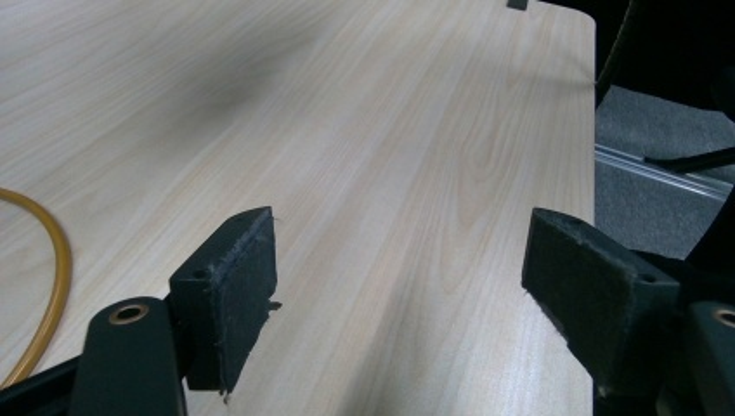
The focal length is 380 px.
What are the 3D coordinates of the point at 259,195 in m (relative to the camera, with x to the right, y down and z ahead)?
(-0.061, -0.007, 0.210)

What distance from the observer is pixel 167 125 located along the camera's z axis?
0.240 m

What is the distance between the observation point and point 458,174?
0.233 m

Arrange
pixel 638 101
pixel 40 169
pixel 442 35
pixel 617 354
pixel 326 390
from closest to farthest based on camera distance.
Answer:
1. pixel 617 354
2. pixel 326 390
3. pixel 40 169
4. pixel 442 35
5. pixel 638 101

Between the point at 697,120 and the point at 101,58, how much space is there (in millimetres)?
2057

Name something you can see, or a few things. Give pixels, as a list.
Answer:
- wire stand [63, 267]

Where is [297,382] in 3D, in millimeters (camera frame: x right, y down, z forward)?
(-28, 70, 150)

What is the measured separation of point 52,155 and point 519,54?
359mm

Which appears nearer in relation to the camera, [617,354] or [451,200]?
[617,354]

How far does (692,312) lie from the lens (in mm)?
63

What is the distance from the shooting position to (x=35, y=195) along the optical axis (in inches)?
7.76

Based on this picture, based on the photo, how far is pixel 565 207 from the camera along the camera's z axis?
0.223 meters

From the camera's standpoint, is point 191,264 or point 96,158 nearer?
point 191,264

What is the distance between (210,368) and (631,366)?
7.8 cm

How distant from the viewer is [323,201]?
0.211 metres

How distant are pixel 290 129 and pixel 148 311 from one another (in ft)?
0.640

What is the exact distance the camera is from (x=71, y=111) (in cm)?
24.0

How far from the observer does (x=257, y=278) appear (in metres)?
0.089
